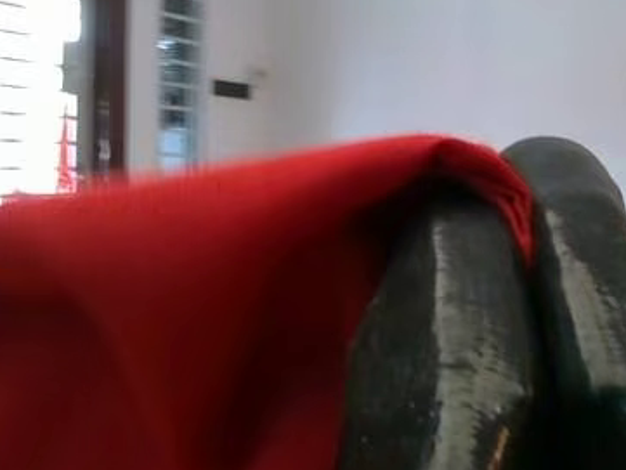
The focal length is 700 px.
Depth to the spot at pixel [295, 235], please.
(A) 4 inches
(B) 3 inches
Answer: (B)
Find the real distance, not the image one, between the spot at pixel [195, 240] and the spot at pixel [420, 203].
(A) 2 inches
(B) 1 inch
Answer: (B)
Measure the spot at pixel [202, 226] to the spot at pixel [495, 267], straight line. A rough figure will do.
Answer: 1 inch.
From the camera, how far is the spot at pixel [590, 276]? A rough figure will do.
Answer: 2 inches.
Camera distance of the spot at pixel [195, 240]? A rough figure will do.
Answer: 3 inches.
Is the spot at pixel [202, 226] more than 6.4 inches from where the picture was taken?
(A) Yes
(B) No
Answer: (B)
